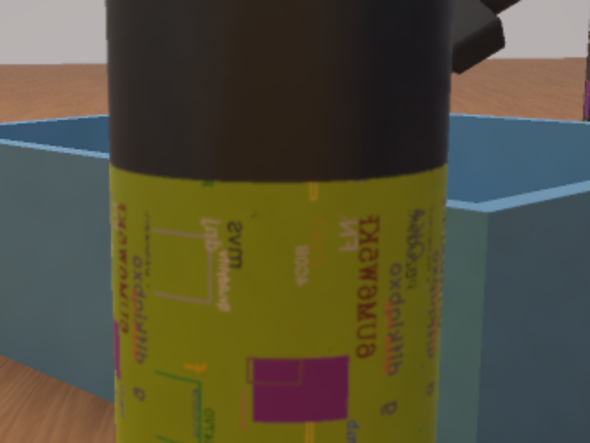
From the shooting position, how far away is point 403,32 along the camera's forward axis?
21.0 cm

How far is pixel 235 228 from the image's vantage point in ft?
0.68

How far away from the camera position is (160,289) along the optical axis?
0.22 m

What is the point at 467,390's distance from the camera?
1.190 feet

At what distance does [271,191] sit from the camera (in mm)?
206

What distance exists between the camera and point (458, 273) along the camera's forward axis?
35.9 cm

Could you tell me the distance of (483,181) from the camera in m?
0.69

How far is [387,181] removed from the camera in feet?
0.70
